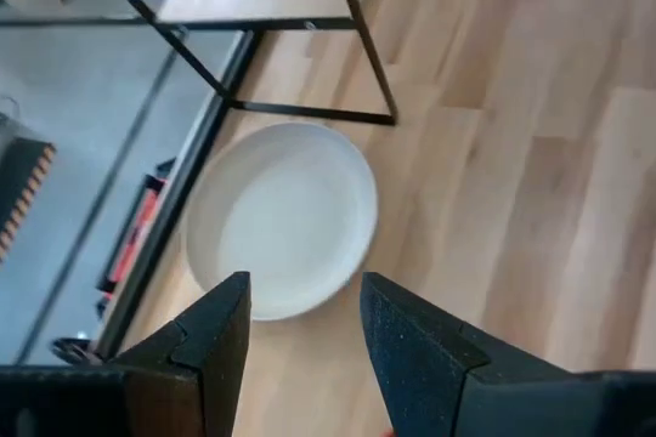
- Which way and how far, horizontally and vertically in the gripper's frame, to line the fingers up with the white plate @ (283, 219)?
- 0.1 in to the left / 3.1 in down
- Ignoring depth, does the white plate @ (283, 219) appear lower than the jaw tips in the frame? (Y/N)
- N
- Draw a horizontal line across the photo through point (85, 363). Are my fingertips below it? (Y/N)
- N
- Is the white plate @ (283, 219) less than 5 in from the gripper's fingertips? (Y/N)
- N
